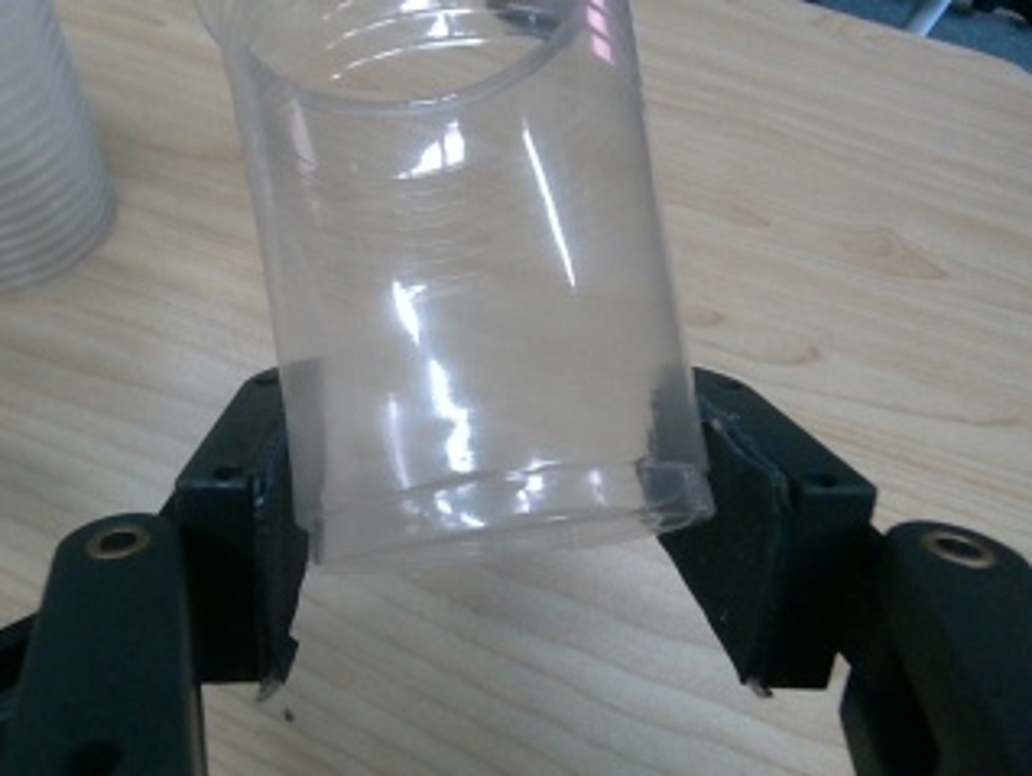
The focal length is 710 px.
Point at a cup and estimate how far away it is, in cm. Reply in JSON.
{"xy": [491, 417], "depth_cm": 7.4}
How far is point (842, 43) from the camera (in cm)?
35.4
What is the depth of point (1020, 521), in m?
0.207
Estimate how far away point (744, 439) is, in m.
0.079
